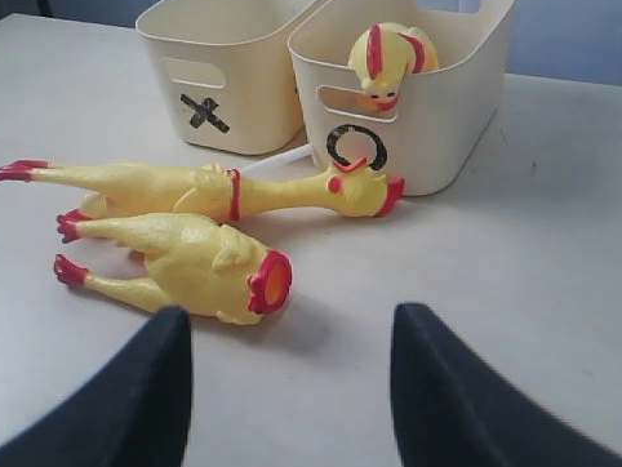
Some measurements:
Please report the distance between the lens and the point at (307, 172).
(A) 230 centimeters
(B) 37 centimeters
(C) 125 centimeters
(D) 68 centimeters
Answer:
(D)
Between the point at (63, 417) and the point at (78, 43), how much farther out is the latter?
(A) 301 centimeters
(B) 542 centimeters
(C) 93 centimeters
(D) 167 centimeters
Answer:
(C)
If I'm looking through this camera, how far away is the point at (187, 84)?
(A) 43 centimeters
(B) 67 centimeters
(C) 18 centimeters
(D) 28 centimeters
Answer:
(B)
